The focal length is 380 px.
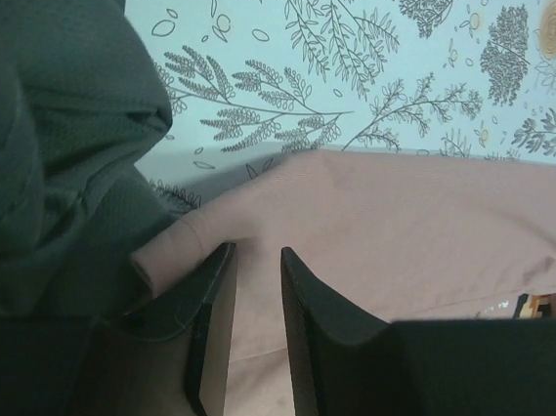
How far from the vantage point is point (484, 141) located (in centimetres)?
25.9

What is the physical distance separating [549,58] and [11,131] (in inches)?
13.65

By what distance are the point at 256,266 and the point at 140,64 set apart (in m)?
0.099

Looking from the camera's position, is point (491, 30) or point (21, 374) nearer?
point (21, 374)

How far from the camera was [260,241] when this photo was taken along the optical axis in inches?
6.07

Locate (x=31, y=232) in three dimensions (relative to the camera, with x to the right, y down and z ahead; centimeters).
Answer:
(-4.0, 0.4, 6.0)

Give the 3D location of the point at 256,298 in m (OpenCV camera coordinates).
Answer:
(-0.009, 0.039, 0.166)

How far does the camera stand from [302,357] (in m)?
0.083

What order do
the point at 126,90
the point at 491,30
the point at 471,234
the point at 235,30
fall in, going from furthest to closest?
the point at 471,234 → the point at 491,30 → the point at 235,30 → the point at 126,90

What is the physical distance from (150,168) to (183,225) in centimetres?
2.9

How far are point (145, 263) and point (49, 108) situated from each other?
5.2 cm

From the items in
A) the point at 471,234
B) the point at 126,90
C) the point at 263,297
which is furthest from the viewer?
the point at 471,234

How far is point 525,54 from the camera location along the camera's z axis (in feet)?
0.868

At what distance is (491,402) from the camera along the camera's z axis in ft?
0.098

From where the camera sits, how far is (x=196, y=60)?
139 mm

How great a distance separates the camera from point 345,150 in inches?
7.47

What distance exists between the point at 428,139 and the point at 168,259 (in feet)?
0.570

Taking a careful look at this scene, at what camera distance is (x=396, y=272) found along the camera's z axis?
0.225 meters

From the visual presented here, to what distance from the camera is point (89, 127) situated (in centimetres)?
7.9

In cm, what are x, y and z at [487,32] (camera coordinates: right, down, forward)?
(12.6, -10.6, 23.5)

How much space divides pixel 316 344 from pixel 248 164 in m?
0.106

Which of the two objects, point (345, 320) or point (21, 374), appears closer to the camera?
point (21, 374)

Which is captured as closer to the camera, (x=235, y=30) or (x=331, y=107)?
(x=235, y=30)
